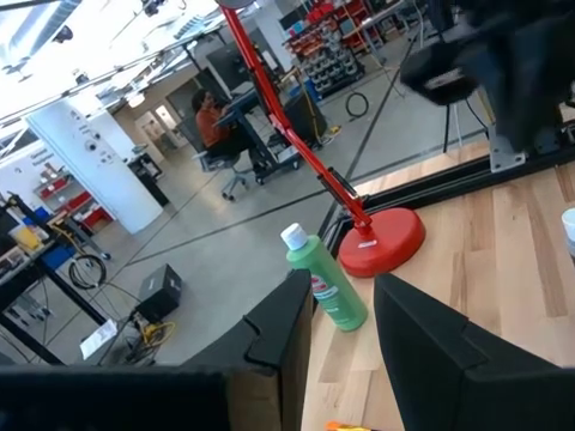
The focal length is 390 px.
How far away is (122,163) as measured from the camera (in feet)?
17.974

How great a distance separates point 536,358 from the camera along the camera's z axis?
2.31 inches

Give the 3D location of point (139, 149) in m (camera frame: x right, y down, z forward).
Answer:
(-2.101, -0.947, 5.647)

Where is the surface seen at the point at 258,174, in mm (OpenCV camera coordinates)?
(-332, -477, 4530)

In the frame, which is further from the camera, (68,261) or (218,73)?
(218,73)

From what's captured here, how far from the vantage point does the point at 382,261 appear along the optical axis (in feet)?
1.881

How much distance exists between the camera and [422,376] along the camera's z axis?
0.071 m

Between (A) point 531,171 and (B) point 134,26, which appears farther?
(B) point 134,26

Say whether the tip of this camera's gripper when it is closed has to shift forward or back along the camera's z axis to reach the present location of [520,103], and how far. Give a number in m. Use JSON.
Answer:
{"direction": "forward", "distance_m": 0.137}

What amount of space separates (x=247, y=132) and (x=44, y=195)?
2999mm

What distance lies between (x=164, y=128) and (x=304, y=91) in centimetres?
229.2

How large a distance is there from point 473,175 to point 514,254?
0.664 feet

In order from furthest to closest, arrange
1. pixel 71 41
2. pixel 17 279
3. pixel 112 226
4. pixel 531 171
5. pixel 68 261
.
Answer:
pixel 112 226, pixel 71 41, pixel 68 261, pixel 17 279, pixel 531 171

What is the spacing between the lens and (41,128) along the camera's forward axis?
4.913 metres

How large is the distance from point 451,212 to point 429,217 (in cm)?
3.7

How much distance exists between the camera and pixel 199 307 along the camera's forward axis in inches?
114.00

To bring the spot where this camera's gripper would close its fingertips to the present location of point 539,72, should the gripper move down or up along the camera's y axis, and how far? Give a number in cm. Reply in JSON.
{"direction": "up", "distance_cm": 11.3}

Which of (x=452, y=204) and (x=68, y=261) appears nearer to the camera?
(x=452, y=204)

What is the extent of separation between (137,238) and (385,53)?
4.528 m

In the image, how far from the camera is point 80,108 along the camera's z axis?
5.388 m

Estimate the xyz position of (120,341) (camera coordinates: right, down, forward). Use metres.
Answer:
(-1.300, 0.988, 3.075)

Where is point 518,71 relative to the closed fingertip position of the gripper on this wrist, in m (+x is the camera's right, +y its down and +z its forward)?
(0.136, -0.115, 0.138)

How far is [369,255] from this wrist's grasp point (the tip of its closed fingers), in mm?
497

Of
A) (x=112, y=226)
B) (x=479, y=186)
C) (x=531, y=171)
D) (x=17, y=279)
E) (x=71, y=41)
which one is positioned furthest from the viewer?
(x=112, y=226)

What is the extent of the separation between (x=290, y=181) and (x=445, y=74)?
375.7 cm

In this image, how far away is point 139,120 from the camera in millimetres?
5640

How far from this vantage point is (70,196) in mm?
5402
